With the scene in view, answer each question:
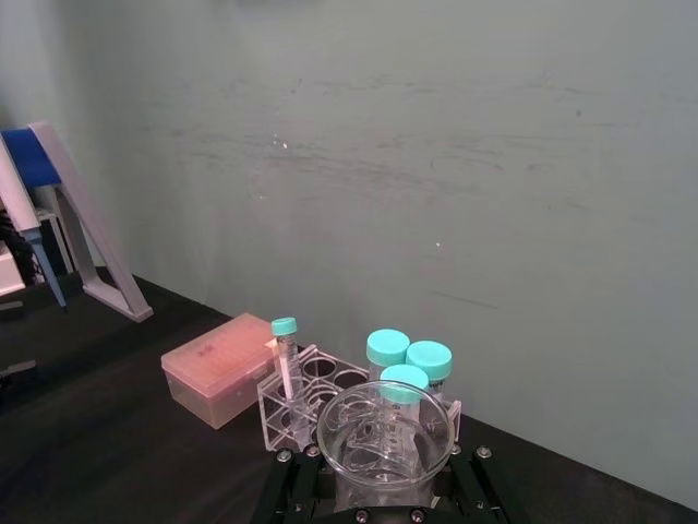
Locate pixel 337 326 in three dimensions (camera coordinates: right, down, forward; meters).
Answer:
(-0.022, 0.135, 0.909)

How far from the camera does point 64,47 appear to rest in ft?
3.837

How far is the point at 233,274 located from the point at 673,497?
93.2 centimetres

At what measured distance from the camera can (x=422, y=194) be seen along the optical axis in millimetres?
684

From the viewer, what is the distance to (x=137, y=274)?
4.552 feet

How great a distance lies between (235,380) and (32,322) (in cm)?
40.5

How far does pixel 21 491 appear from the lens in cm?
36.9

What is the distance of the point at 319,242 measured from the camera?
855mm

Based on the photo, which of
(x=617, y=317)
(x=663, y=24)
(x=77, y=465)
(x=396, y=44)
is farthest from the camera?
(x=396, y=44)

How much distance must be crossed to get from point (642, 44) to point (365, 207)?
436 millimetres

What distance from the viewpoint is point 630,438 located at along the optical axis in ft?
2.036

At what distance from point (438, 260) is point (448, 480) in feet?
1.946

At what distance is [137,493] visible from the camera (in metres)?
0.360

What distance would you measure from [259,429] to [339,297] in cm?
47.0

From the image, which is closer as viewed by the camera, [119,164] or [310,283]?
[310,283]

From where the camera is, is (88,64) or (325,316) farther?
(88,64)

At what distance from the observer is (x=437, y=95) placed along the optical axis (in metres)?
0.613

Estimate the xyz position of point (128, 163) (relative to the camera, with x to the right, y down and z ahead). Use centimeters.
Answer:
(-61.2, -27.7, 118.7)

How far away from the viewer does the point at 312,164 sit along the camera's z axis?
0.796 metres

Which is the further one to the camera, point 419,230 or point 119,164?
point 119,164

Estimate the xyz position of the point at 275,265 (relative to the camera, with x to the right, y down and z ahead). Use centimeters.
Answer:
(-16.2, 0.7, 96.2)

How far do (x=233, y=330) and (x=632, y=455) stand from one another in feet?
1.980

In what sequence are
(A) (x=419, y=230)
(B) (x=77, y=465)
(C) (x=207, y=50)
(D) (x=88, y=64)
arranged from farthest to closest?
1. (D) (x=88, y=64)
2. (C) (x=207, y=50)
3. (A) (x=419, y=230)
4. (B) (x=77, y=465)
